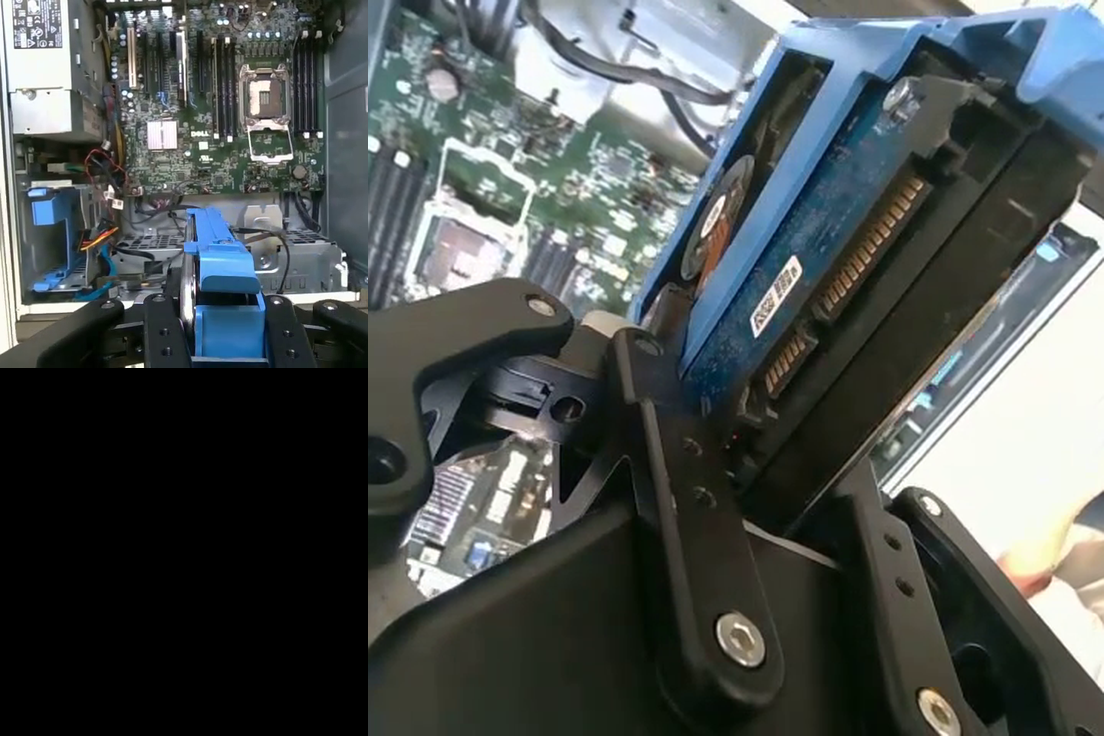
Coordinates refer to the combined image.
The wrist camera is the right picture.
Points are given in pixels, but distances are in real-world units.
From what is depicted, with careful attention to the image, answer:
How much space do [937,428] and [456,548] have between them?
348 millimetres

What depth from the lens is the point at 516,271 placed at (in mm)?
457

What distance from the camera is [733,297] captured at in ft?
0.380

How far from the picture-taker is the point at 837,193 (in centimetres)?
9.7

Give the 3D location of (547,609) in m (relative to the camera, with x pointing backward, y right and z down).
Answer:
(-0.062, -0.020, 0.025)

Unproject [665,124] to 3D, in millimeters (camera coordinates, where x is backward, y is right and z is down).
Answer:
(-420, -50, -170)

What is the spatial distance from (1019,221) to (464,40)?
421 mm

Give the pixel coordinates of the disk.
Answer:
[858, 247]

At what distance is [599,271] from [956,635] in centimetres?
40.7

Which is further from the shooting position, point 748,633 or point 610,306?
point 610,306

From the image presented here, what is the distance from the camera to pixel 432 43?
1.253 feet

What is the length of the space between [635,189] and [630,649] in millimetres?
409

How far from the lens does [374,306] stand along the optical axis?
1.523 feet

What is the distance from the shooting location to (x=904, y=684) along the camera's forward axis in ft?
0.229

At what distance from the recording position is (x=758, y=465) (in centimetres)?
9.9

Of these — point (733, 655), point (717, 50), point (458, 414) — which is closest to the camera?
point (733, 655)

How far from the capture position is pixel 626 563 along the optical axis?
0.238 feet

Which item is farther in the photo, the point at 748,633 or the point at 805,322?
the point at 805,322
